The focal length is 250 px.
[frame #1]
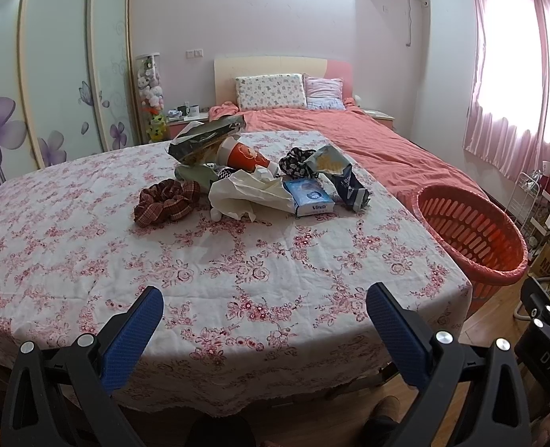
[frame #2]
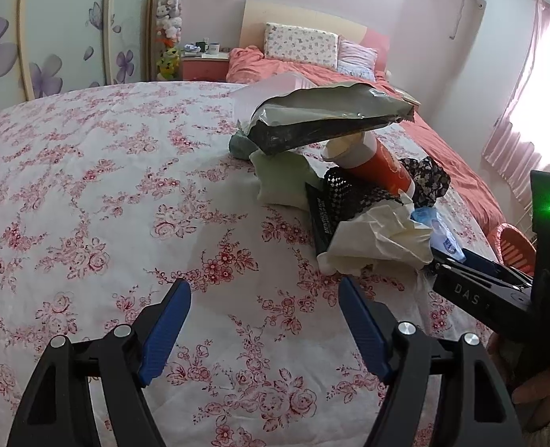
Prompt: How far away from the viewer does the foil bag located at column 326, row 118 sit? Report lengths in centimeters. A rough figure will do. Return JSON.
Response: {"answer_cm": 14}

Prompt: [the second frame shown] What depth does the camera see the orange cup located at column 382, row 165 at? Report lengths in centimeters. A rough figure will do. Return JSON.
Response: {"answer_cm": 18}

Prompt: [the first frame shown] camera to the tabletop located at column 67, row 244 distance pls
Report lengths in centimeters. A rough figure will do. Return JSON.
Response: {"answer_cm": 26}

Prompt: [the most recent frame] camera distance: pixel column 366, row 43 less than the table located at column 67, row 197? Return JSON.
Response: {"answer": false}

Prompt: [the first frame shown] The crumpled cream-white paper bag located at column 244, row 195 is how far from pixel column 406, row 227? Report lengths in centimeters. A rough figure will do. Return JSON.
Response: {"answer_cm": 23}

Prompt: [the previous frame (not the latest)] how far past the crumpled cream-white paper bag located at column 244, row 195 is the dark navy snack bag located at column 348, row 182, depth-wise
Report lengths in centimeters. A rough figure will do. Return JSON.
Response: {"answer_cm": 6}

